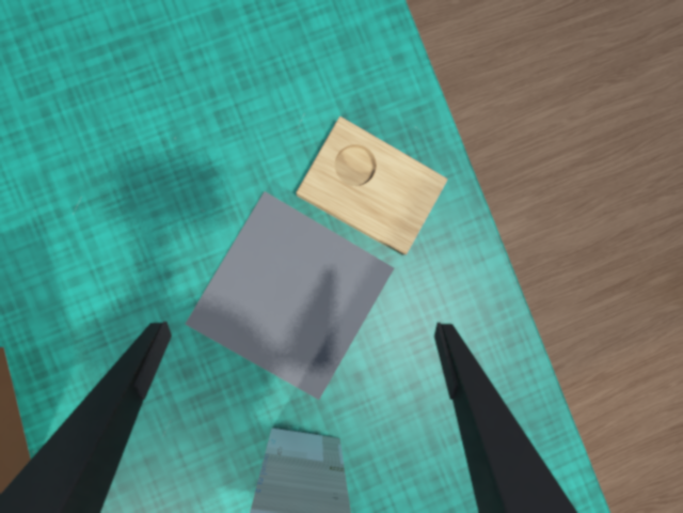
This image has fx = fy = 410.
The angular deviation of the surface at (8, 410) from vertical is 0 degrees.
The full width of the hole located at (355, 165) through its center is 0.03 m.
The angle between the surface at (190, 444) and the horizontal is 0 degrees.
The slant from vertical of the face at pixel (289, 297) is 90 degrees.
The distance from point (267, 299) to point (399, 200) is 0.10 m.
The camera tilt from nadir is 4 degrees.
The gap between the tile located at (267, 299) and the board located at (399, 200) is 0.01 m.
